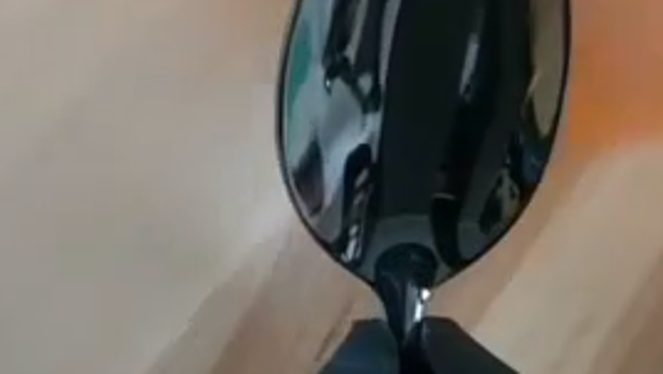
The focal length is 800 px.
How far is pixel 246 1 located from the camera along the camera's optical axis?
0.155 metres

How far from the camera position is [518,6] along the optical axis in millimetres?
109

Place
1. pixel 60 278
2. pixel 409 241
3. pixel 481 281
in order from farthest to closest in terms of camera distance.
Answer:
pixel 481 281
pixel 60 278
pixel 409 241

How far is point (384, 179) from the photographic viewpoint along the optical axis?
0.350 ft

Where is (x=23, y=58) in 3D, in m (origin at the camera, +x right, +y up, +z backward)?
(-0.052, 0.022, -0.137)

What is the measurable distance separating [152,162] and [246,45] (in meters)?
0.029

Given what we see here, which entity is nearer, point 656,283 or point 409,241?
point 409,241

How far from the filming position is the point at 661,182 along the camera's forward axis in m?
0.183

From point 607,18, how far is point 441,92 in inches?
3.82

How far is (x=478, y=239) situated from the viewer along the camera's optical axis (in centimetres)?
10.8

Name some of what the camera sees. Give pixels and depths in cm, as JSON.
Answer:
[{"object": "silver spoon", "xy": [424, 53], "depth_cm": 10.6}]

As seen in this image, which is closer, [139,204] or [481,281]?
[139,204]

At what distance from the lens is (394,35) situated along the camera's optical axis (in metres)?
0.106

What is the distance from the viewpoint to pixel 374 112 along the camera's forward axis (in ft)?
0.349

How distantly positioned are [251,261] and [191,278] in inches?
0.44

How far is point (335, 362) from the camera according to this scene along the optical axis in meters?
0.089

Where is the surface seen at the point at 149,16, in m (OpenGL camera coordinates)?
(-0.033, 0.031, -0.147)
